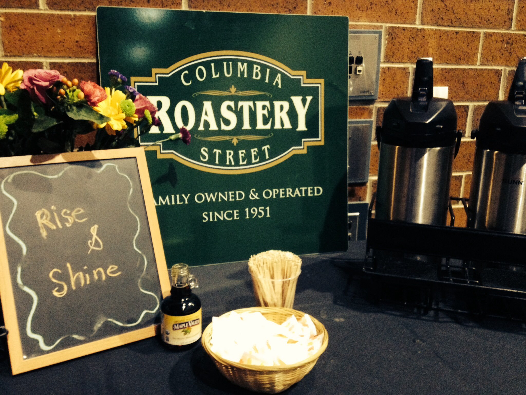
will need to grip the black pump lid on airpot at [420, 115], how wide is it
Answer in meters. 0.15 metres
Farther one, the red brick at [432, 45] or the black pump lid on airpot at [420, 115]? the red brick
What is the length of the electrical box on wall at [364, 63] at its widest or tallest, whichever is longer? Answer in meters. 0.17 metres
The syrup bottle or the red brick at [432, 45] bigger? the red brick
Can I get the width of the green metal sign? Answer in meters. 0.63 metres
